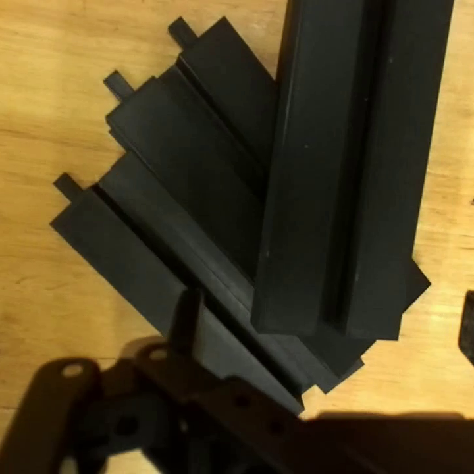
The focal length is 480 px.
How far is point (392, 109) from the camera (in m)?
0.18
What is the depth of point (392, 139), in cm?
18.7
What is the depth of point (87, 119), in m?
0.22
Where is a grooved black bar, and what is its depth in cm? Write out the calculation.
Location: (417, 18)
Edges: (364, 162), (425, 171)
Size in the image = sqrt((425 - 364)^2 + (171 - 162)^2) = 62 px
Physical size ≈ 2.5 cm
Depth = focal length * physical size / size in the image = 480 * 2.5 / 62 = 19.4 cm
